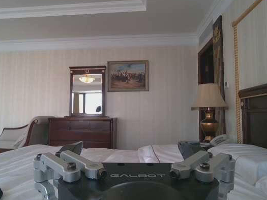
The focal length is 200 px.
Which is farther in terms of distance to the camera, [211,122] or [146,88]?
[146,88]

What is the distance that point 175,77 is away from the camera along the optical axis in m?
3.828

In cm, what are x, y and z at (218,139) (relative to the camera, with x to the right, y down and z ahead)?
(90.2, 42.1, 217.4)

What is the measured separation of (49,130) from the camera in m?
3.537

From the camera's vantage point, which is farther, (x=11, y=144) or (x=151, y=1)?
(x=11, y=144)

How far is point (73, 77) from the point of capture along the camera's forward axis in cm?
387.4

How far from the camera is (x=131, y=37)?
3.918 m

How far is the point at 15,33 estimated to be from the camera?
3651 millimetres

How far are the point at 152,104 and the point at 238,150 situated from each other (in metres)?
2.351

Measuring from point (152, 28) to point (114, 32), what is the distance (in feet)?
2.373

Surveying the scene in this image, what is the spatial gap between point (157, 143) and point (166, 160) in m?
2.676

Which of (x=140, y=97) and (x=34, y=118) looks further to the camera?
(x=140, y=97)

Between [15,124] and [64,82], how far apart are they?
4.298 ft

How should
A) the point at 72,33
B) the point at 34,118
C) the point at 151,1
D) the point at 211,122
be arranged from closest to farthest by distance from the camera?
the point at 211,122, the point at 151,1, the point at 34,118, the point at 72,33

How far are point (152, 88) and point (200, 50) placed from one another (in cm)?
108.0

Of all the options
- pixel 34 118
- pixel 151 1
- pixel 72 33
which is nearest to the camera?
pixel 151 1

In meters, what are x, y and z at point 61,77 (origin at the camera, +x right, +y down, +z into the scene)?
(-1.440, -0.454, 3.926)

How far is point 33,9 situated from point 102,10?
1084mm

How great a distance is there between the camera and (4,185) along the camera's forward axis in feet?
2.768

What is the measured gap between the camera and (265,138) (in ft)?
5.467

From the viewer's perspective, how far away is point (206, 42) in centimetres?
332.9

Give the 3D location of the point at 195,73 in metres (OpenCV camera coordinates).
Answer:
(1.160, -0.501, 3.814)

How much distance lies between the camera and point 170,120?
3771 mm
